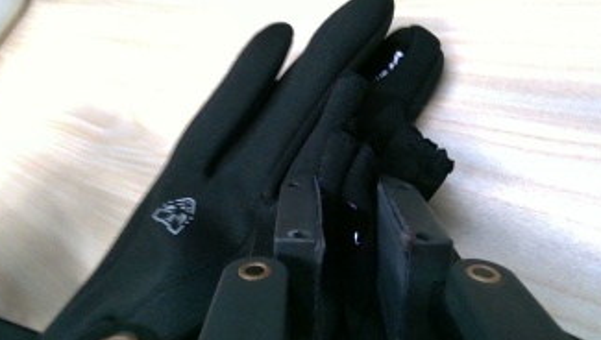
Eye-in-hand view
Of the spot at pixel 518,196 and the spot at pixel 230,135, the lower depth value goes to the spot at pixel 518,196.
The spot at pixel 492,36 has a depth from the camera of 143 millimetres.
The spot at pixel 570,133 appears at a camera distance of 117 millimetres.
